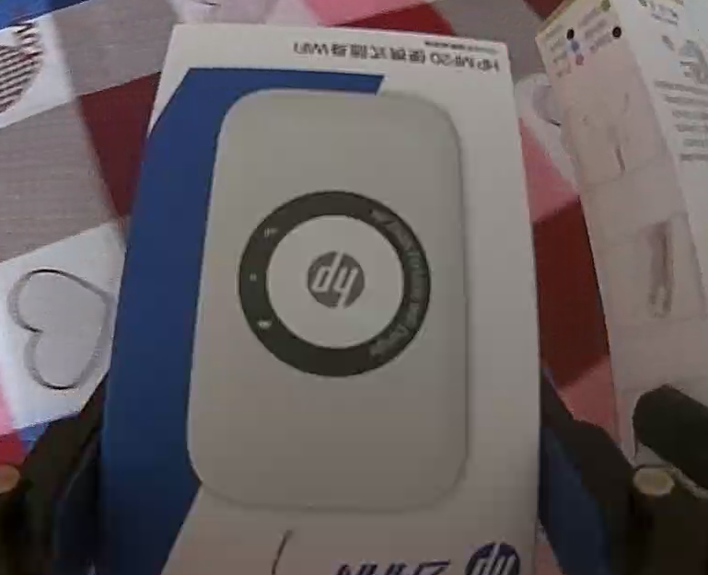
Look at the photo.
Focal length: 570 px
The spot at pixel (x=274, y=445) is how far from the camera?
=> 0.089 m
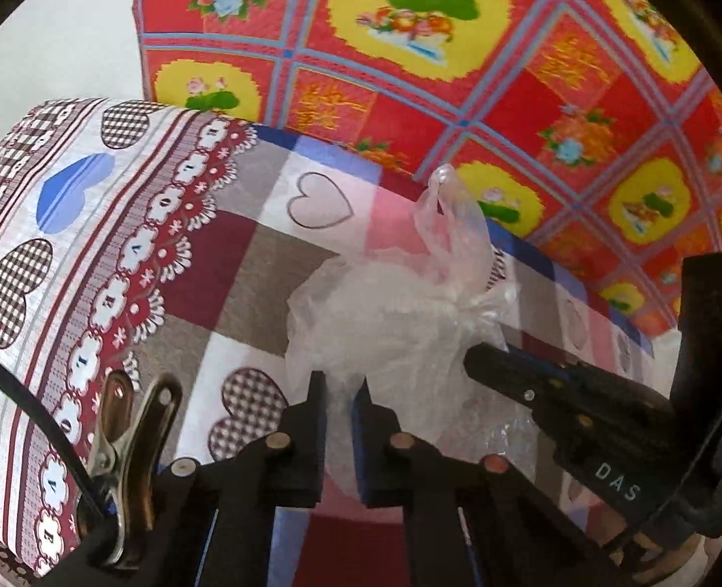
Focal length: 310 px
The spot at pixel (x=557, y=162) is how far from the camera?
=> 0.214 m
